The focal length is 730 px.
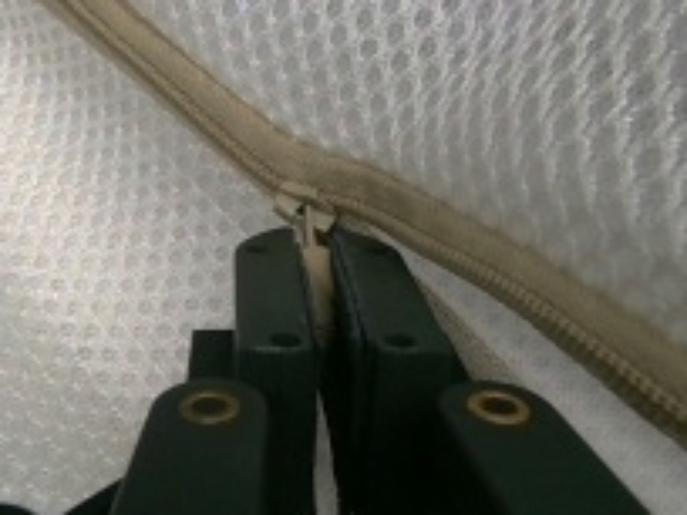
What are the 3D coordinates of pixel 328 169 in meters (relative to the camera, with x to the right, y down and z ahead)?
(-0.002, -0.012, 0.101)

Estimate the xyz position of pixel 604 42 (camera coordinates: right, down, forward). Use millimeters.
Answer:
(26, -22, 80)

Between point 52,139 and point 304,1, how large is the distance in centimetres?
5.0

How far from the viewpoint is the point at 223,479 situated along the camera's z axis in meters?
0.060

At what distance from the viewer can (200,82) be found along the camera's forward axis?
106 mm

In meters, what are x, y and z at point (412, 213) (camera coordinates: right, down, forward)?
(0.008, -0.006, 0.096)

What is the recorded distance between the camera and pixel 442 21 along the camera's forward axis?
0.335 ft

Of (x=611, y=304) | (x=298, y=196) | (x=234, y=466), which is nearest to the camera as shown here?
(x=234, y=466)

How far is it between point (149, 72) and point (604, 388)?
7.7cm

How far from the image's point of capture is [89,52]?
0.119 m

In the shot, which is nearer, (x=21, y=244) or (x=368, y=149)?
(x=368, y=149)

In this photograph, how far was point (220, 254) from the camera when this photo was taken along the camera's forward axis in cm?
11.3

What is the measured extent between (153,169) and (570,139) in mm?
63

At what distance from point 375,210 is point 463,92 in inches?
0.78

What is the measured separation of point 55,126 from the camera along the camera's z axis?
123 mm

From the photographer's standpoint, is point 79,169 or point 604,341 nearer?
point 604,341

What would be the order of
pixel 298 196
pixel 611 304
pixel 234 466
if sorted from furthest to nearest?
1. pixel 298 196
2. pixel 611 304
3. pixel 234 466

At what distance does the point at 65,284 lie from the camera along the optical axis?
0.382 ft

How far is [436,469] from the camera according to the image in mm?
73

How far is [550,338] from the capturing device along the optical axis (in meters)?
0.089

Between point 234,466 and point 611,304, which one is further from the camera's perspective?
point 611,304
